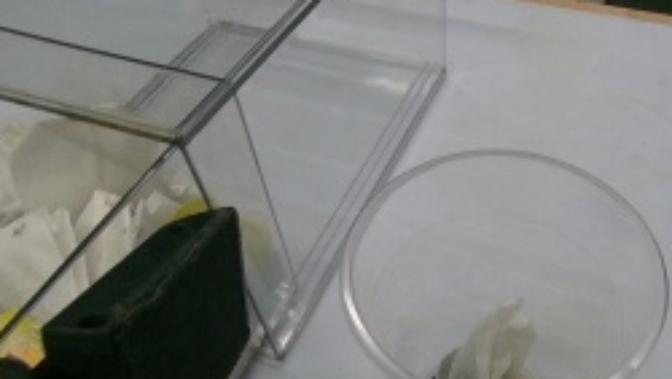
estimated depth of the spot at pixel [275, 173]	7.4 inches
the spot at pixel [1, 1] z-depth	10.2 inches
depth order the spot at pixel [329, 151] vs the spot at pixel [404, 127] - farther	the spot at pixel [404, 127]
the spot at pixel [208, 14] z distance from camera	14.6 inches
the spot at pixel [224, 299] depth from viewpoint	3.5 inches
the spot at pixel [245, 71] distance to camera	6.2 inches
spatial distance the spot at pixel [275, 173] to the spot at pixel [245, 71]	1.6 inches
